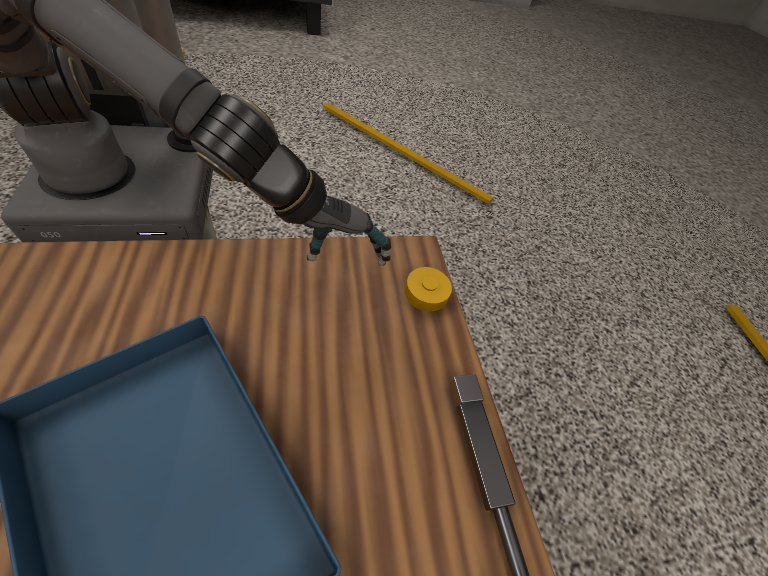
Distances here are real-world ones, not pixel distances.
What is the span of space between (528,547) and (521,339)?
1.299m

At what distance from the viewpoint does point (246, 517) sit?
423 mm

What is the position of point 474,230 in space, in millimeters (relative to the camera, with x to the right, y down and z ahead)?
(507, -322, 2070)

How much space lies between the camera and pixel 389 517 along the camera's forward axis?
0.446 metres

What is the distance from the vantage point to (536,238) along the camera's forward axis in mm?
2109

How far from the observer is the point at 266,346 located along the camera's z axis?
21.90 inches

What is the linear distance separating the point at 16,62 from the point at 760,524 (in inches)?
91.06

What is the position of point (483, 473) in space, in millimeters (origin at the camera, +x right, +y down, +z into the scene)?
(127, 237, 472)

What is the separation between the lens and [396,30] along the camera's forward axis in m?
3.754

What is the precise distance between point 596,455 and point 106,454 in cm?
154.6

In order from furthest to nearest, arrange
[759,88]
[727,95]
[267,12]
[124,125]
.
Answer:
[759,88] > [727,95] > [267,12] > [124,125]

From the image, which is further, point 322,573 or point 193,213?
point 193,213

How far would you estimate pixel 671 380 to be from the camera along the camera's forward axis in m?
1.655

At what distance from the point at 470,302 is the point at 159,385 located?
144.6 cm

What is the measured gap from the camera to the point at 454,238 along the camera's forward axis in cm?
200.6

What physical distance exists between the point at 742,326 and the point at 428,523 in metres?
2.284

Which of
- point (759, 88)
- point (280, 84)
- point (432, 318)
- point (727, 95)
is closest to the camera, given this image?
point (432, 318)

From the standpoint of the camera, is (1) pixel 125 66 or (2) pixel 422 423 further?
(2) pixel 422 423

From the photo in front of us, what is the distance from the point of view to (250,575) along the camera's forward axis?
0.393 metres

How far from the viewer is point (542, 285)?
1891 millimetres

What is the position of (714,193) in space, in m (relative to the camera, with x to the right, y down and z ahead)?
(2.440, -0.698, 2.725)

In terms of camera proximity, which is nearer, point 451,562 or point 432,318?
point 451,562

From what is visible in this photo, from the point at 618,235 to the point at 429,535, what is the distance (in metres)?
2.345
